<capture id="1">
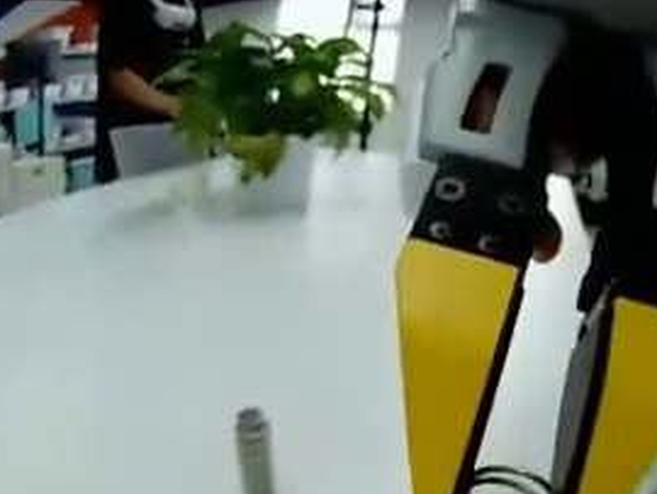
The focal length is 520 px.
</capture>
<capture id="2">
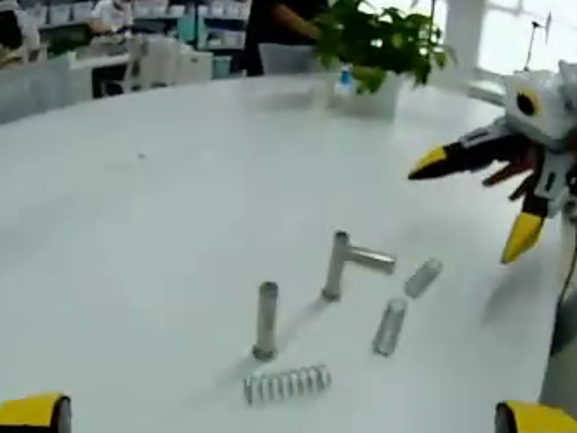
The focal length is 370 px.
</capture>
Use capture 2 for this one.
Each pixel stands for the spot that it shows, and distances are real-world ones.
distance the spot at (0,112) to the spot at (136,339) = 109.4 cm.
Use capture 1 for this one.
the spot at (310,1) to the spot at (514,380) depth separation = 460.8 cm.
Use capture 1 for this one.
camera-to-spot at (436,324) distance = 7.9 cm.
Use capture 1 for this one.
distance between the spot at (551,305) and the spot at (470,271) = 44.1 cm.
